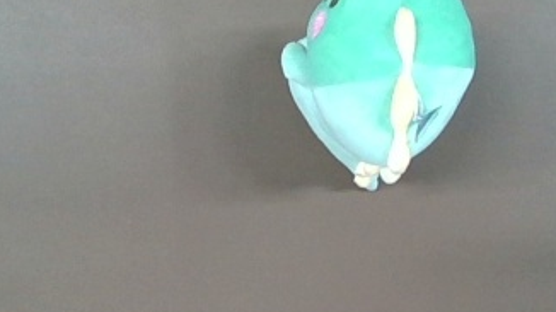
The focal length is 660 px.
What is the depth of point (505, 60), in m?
0.548
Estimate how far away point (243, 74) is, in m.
0.555
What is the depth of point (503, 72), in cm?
55.0
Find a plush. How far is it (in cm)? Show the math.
Location: (377, 70)
Edge pixels: (321, 2), (444, 125)
Size in pixels = sqrt((444 - 321)**2 + (125 - 2)**2) = 174 px
Actual size ~ 10.8 cm
Depth = focal length * actual size / size in pixels = 660 * 10.8 / 174 = 41.0 cm
